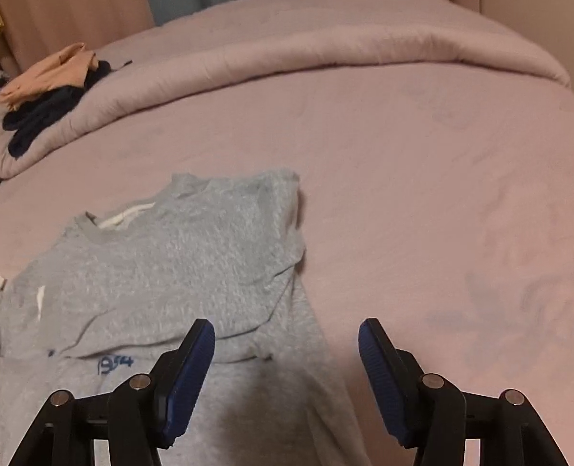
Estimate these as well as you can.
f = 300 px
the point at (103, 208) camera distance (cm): 34.7
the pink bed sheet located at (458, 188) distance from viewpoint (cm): 26.1
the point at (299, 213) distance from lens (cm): 27.4
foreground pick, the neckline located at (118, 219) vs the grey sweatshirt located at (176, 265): grey sweatshirt
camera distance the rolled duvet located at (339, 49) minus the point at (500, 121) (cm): 12.6
